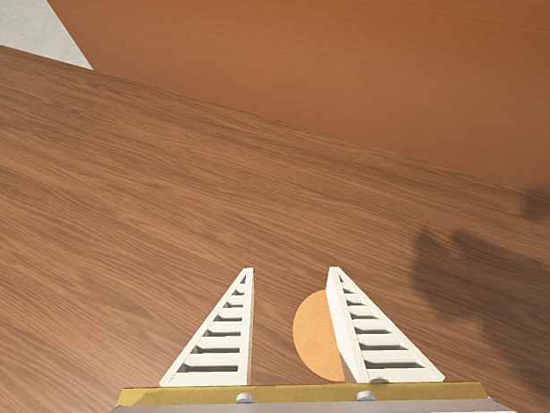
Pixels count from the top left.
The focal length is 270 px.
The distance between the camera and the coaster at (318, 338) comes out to 33.0 centimeters.
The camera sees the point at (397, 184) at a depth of 43.9 centimeters.
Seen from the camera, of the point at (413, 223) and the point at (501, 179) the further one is the point at (501, 179).
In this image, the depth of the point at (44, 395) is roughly 31.6 centimeters.
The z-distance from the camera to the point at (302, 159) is 47.3 centimeters.
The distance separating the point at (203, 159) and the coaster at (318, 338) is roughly 34.2 centimeters.
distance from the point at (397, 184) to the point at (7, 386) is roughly 59.3 centimeters
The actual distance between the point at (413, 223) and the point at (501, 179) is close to 43.7 centimeters.
